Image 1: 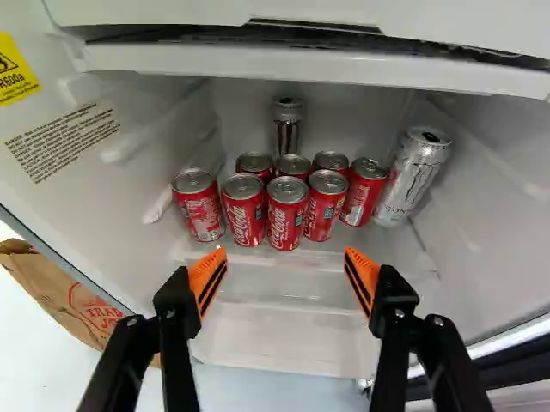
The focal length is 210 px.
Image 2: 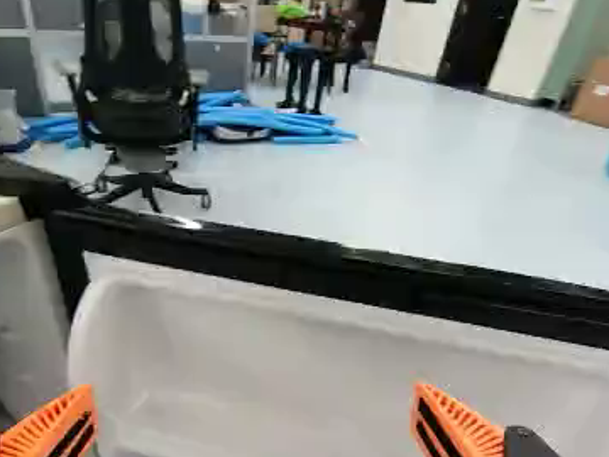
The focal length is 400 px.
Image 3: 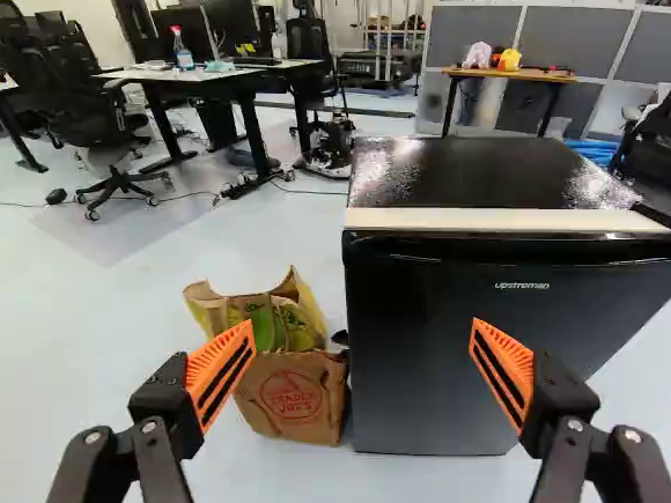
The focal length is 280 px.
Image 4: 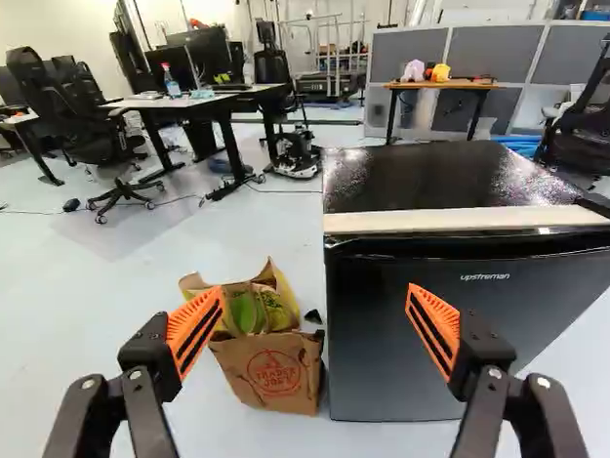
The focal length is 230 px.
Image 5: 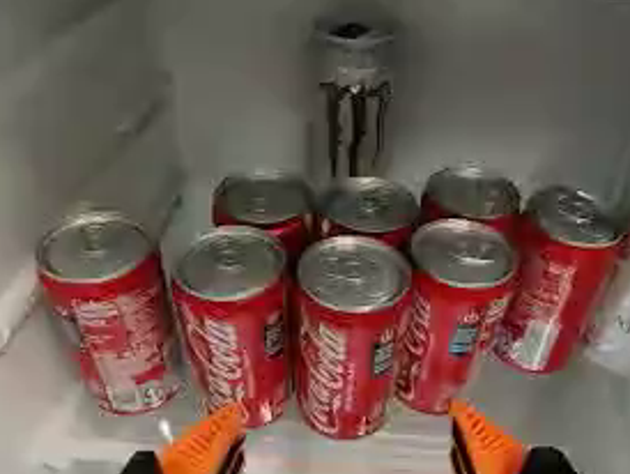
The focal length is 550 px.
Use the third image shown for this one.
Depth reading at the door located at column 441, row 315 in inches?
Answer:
14.9 in
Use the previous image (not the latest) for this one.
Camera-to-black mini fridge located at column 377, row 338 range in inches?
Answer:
16.8 in
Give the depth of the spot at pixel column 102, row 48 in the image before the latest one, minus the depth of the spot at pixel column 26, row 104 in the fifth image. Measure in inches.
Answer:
171.5 in
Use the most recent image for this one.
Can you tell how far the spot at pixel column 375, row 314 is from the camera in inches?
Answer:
9.6 in
